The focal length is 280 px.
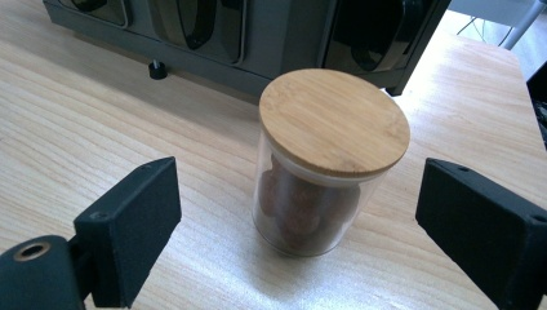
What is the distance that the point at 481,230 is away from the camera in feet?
0.23

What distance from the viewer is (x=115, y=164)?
19.9 cm

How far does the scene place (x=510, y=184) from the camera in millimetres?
227

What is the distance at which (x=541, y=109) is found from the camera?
4.098ft

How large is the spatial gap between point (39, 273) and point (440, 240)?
101mm

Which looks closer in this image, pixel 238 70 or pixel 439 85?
pixel 238 70

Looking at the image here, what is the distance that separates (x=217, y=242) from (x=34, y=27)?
32.5cm

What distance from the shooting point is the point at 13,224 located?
164 millimetres

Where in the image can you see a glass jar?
[334,122]

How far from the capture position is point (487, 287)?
7.0 centimetres

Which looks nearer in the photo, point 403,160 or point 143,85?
point 403,160

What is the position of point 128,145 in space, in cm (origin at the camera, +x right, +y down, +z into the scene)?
(-10.9, -0.8, 21.2)

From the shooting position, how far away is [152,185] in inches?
3.07

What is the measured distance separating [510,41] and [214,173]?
6.305 ft

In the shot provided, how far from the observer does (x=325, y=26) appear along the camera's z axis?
0.19m

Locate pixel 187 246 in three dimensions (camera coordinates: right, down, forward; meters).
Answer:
(-0.051, 0.054, 0.167)

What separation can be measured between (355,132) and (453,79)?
0.932ft

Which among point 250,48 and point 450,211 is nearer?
point 450,211
